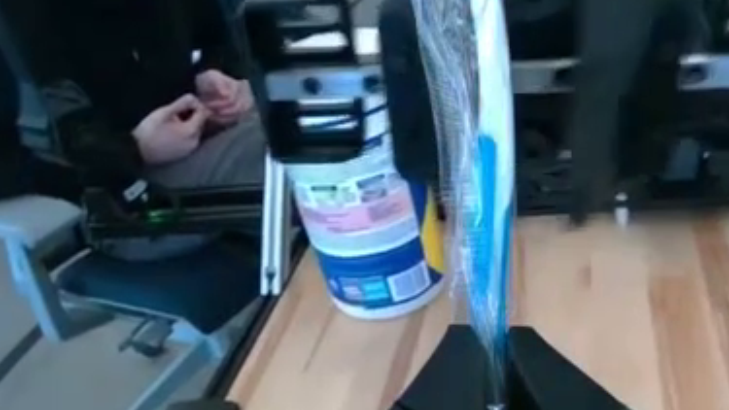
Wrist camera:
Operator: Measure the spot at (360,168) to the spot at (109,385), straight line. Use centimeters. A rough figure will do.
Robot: approximately 166cm
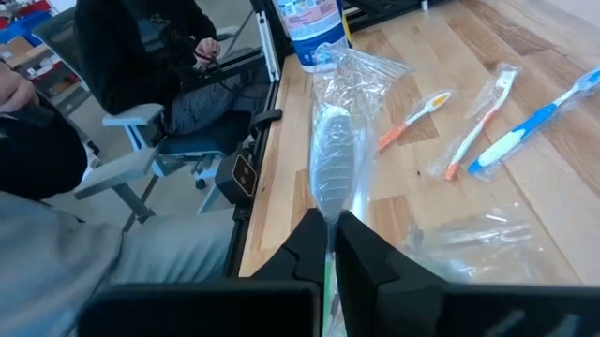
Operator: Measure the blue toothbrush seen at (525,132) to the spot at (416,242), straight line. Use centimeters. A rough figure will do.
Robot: approximately 16cm
